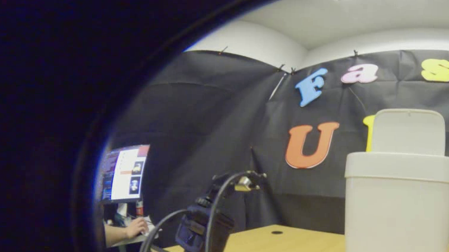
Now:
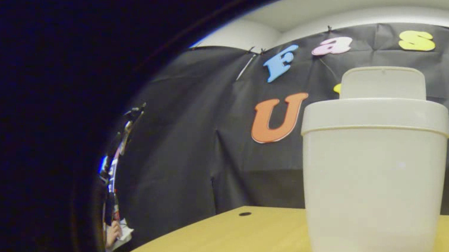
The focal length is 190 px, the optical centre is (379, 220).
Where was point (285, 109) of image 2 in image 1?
[318, 138]
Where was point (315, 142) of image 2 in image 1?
[355, 187]
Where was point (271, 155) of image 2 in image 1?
[303, 180]
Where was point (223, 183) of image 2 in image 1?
[255, 201]
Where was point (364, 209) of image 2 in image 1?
[391, 241]
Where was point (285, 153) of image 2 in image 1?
[317, 180]
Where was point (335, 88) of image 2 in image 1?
[365, 121]
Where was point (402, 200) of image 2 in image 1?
[420, 236]
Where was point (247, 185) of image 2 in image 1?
[279, 206]
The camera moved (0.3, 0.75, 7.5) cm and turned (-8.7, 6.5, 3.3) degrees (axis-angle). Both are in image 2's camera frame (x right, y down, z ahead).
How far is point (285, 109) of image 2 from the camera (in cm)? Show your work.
Same point in image 1: (318, 138)
Lens distortion: too large to triangulate
Depth by eye ≈ 66.8 cm
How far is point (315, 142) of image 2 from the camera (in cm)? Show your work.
Same point in image 1: (355, 187)
Lens distortion: too large to triangulate
Depth by eye ≈ 20.9 cm
